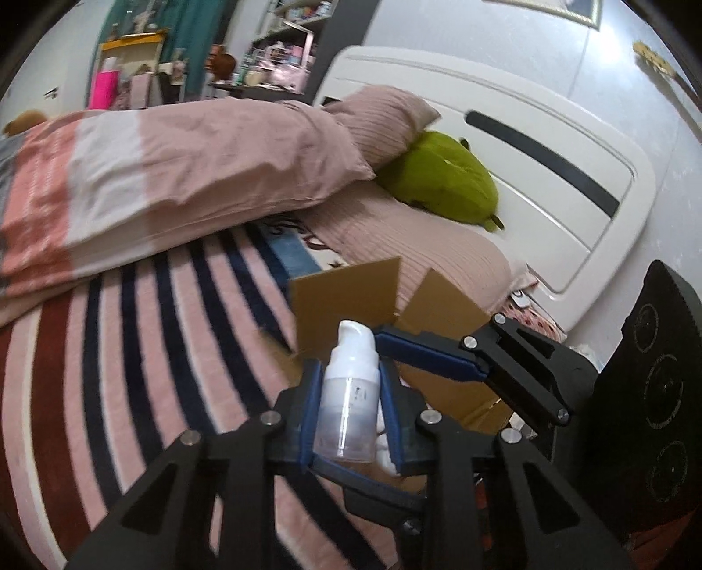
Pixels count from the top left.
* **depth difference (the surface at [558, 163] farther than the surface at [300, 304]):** 27cm
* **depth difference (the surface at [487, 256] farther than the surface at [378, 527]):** 30cm
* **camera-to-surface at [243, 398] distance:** 28cm
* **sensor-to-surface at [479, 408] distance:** 25cm
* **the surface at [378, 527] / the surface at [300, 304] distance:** 25cm
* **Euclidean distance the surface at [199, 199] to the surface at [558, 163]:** 83cm
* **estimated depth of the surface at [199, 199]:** 37cm
